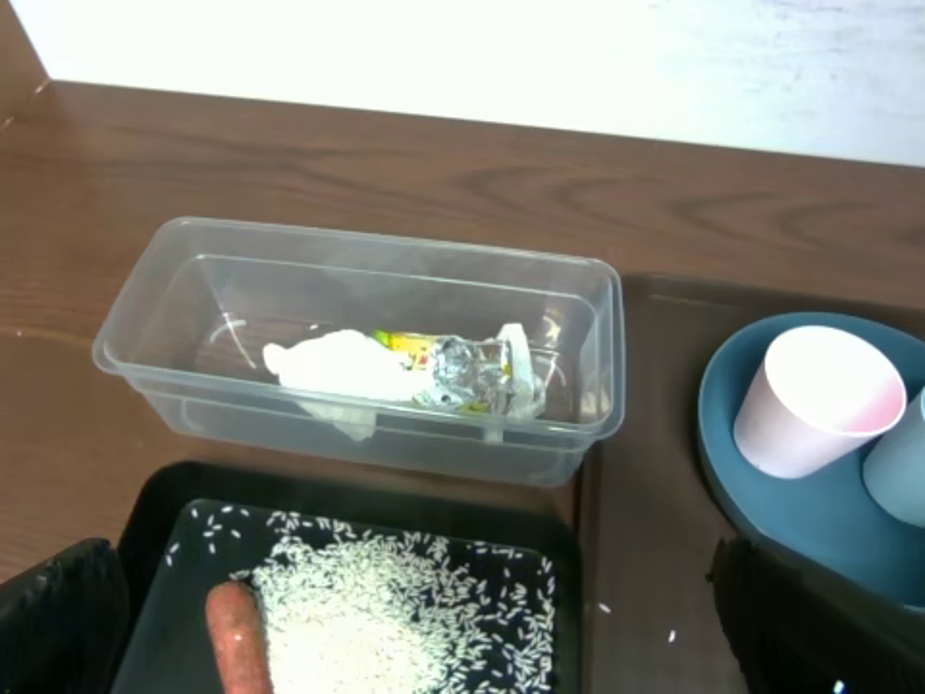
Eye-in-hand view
1. Should you shift left or right to be lined up with the brown serving tray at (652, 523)?
1: left
2: right
2
2. Sideways distance, fingertips to the pink cup?
1: 252 mm right
2: 252 mm left
1
3. Forward distance along the gripper's axis, fingertips to the pink cup?
1: 259 mm
2: 563 mm
1
4. How much more forward travel do the fingers need to be level with the brown serving tray?
1: 422 mm
2: 79 mm
3: 242 mm
4: 139 mm
3
